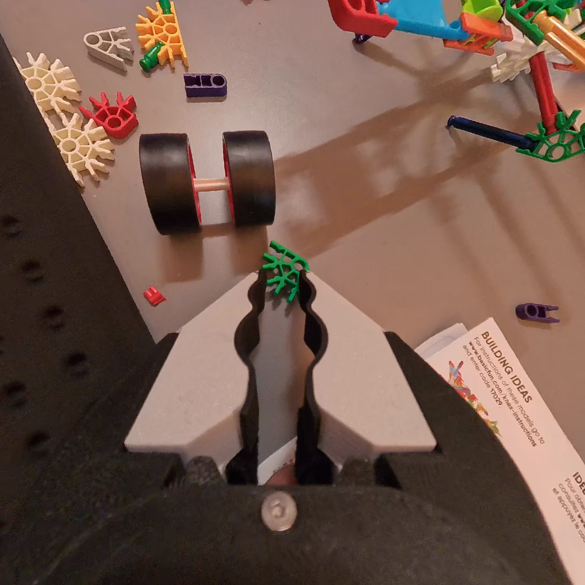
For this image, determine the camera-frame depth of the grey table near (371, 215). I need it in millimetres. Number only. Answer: 182
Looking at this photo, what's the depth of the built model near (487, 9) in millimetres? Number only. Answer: 129
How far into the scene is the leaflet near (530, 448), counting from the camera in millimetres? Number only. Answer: 150
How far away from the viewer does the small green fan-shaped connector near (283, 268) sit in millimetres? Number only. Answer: 162
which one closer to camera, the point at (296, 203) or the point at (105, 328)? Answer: point at (105, 328)
